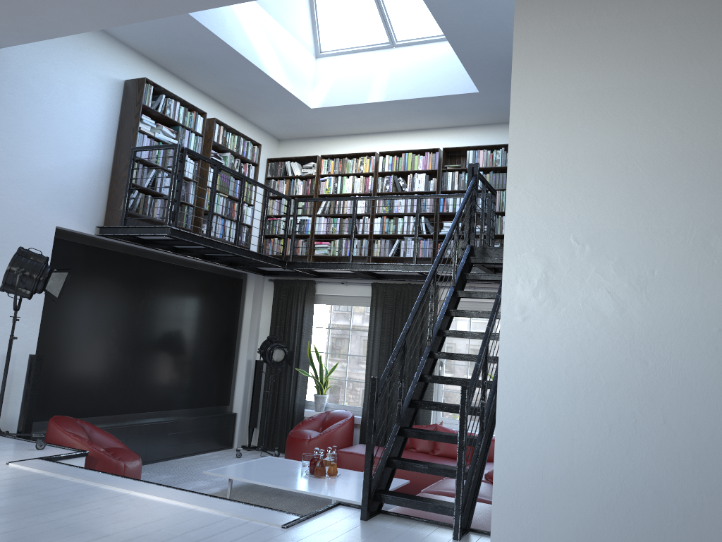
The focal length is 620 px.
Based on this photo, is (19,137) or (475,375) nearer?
(475,375)

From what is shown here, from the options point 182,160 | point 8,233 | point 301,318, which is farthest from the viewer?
point 301,318

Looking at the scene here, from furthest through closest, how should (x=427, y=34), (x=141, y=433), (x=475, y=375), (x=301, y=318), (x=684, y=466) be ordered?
1. (x=301, y=318)
2. (x=427, y=34)
3. (x=141, y=433)
4. (x=475, y=375)
5. (x=684, y=466)

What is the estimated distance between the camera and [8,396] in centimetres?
555

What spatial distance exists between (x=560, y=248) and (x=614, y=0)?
129cm

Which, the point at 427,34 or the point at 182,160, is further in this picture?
the point at 427,34

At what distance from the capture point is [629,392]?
2815mm

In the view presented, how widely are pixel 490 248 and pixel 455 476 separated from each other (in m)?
2.45

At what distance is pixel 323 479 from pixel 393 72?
15.7 ft

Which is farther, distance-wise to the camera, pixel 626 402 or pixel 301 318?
pixel 301 318

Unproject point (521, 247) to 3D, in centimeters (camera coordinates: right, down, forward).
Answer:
(80, 1, 313)

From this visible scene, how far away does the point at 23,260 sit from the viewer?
4921 millimetres

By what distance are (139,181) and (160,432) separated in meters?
2.97

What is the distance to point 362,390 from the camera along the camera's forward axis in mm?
8433

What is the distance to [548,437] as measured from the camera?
292cm

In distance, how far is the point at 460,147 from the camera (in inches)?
316

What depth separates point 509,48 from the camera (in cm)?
614

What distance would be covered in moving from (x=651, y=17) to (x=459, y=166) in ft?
16.2

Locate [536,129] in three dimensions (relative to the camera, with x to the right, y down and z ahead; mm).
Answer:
(900, -597, 3208)

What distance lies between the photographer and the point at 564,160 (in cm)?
312

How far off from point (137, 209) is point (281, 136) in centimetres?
325

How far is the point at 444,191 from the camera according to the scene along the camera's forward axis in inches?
316

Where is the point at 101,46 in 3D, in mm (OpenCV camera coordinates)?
(-2684, -2054, 6454)
